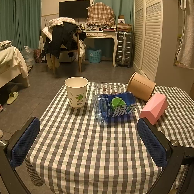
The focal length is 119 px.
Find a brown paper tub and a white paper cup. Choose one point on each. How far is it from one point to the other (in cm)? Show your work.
Brown paper tub: at (141, 88), depth ≈ 36.1 cm
White paper cup: at (76, 91), depth ≈ 32.9 cm
Offset in the image plane ≈ 20.5 cm
Depth offset = 36.1 - 32.9 = 3.2 cm
Distance = √(offset in the image plane² + depth offset²) = √(20.5² + 3.2²) = 20.7 cm
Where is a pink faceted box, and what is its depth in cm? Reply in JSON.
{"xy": [154, 108], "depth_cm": 26.8}
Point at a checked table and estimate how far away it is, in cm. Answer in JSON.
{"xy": [93, 145], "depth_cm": 23.8}
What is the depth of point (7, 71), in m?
1.089
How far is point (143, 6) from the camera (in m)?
1.442
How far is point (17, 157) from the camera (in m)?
0.060
